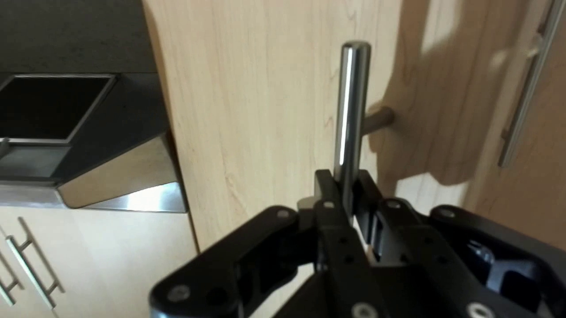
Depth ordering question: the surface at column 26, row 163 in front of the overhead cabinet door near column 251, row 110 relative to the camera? no
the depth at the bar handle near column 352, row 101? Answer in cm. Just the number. 14.5
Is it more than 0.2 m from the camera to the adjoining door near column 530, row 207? yes
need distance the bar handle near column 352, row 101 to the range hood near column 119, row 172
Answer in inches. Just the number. 14.9
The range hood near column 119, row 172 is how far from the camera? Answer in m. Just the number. 0.427
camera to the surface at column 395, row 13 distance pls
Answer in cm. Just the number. 36.2
